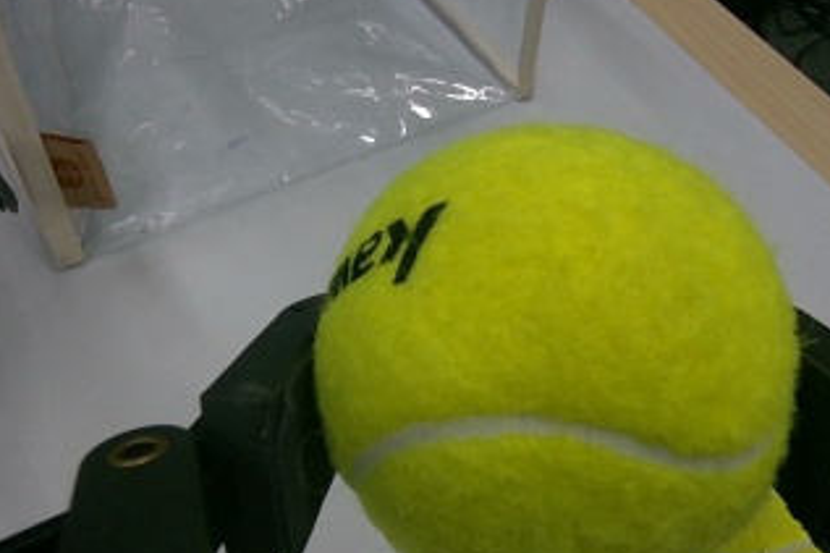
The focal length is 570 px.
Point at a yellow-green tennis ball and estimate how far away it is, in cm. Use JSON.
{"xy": [556, 342], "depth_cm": 5.7}
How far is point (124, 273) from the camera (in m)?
0.244
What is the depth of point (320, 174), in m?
0.284
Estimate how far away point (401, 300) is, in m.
0.063
